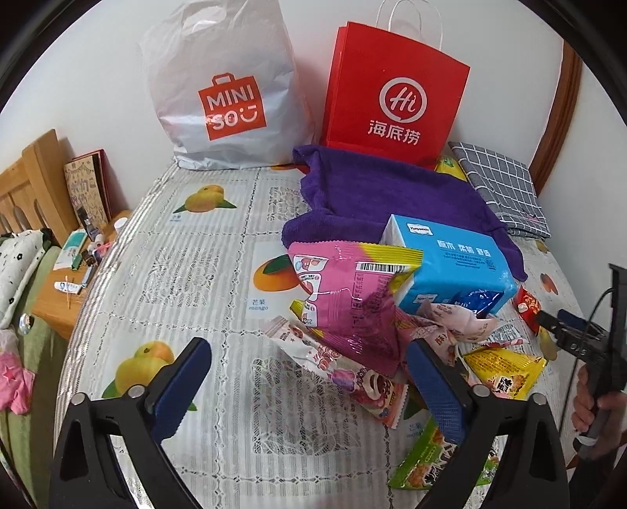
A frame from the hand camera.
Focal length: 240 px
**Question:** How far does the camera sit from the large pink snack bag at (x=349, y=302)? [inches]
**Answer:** 6.1

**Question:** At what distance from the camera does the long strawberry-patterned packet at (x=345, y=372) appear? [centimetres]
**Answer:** 15.4

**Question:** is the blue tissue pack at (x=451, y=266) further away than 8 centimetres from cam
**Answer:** Yes

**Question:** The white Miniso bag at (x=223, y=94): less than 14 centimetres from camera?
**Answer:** No

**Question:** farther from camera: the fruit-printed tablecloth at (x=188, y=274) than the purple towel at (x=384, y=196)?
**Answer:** No

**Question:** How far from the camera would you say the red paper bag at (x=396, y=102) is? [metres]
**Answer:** 0.301

